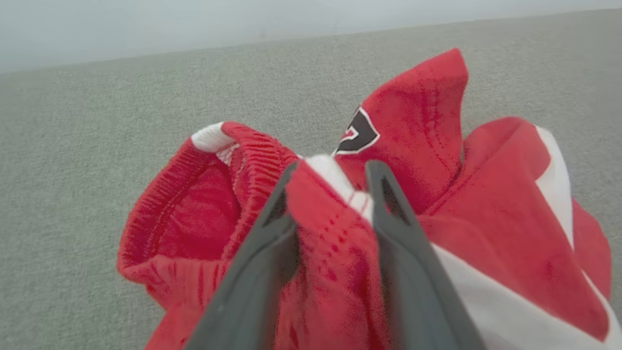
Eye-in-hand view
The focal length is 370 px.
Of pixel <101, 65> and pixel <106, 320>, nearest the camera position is pixel <106, 320>.
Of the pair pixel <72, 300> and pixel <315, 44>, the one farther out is pixel <315, 44>.
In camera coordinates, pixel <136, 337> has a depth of 17.1 cm.
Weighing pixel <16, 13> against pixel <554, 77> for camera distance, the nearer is pixel <554, 77>.
